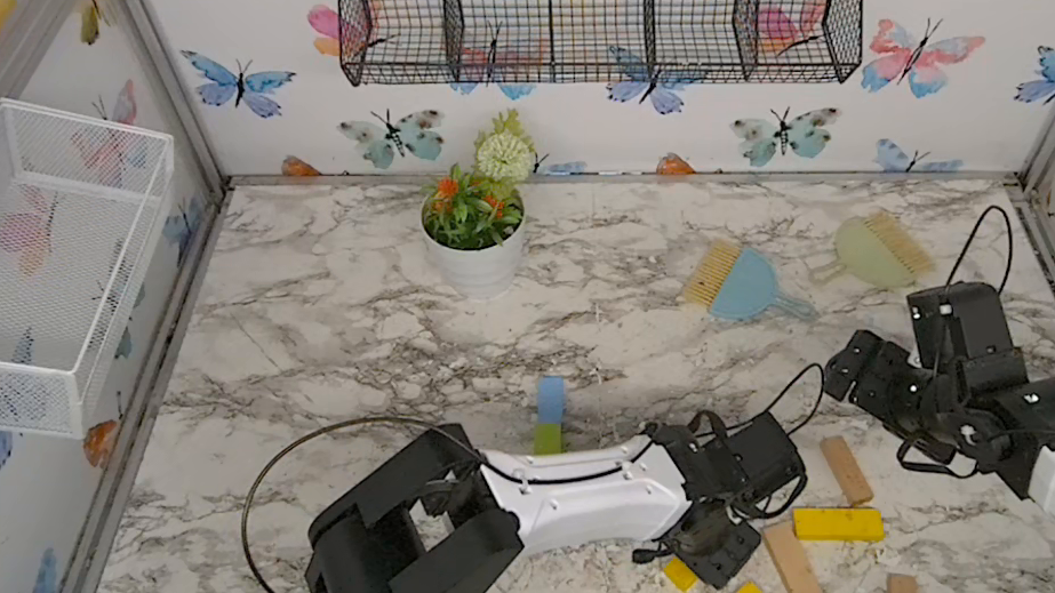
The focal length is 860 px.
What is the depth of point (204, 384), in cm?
102.4
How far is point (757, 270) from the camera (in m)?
1.128
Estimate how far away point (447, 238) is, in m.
1.000
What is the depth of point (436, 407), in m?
1.005
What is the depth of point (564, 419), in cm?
98.8
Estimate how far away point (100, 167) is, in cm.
101.0
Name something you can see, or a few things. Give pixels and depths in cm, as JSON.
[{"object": "yellow block", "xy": [810, 521], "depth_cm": 90.8}, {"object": "potted plant white pot", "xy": [473, 219], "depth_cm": 97.6}]
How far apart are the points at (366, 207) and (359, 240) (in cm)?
6.2
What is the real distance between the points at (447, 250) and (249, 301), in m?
0.289
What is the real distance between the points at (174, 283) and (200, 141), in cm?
20.1
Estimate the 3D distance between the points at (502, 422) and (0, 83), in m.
0.590
